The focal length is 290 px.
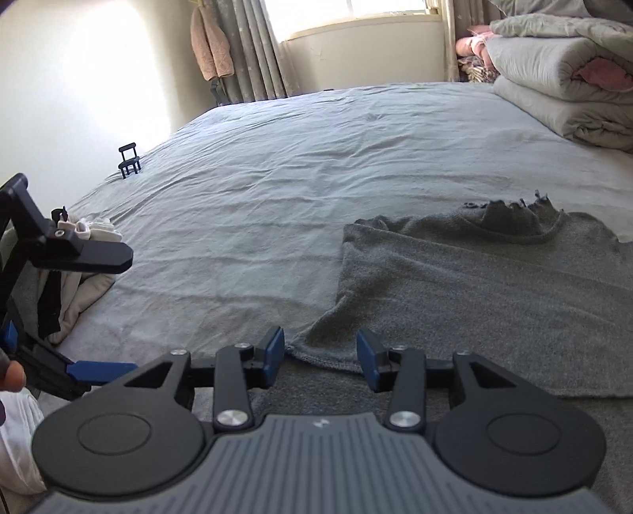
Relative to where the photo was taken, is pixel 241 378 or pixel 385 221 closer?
pixel 241 378

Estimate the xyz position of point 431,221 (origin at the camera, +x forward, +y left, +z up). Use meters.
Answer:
(0.267, -0.108, 0.039)

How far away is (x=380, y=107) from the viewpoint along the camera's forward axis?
2.507 ft

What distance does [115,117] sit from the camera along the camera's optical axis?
148.0cm

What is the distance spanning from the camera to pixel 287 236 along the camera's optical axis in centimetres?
31.8

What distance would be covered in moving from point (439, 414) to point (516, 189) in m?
0.316

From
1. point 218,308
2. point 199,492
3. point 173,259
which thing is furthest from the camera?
point 173,259

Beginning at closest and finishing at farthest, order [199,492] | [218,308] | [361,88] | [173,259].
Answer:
[199,492]
[218,308]
[173,259]
[361,88]

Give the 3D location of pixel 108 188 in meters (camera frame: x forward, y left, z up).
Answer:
(0.792, 0.716, 0.253)

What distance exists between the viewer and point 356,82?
2.084 meters

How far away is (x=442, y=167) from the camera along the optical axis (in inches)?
15.28

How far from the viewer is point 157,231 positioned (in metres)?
0.408

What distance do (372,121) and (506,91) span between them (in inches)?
21.34

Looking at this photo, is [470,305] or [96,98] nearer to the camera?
[470,305]

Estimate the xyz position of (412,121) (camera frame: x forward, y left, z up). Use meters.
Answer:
(0.597, -0.214, 0.322)

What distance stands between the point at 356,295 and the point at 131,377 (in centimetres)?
17.1

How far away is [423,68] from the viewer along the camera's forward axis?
1.829 metres

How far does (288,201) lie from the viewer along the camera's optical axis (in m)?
0.383

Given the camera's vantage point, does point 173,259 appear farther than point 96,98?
No

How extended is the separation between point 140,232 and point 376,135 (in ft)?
1.561

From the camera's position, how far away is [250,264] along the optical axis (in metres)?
0.293

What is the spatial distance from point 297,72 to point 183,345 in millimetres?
2557

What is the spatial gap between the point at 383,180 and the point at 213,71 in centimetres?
230.9
